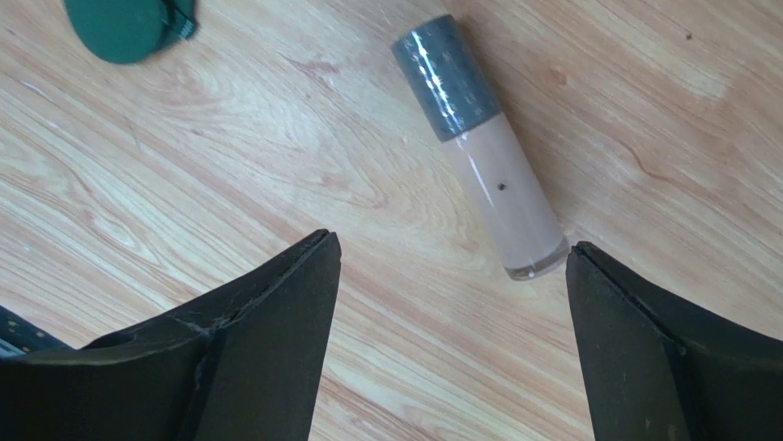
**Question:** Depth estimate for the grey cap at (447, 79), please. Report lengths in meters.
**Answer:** roughly 0.21 meters

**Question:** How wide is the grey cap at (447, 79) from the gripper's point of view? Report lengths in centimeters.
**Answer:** roughly 3 centimeters

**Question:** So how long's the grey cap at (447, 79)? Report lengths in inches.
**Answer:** roughly 2 inches

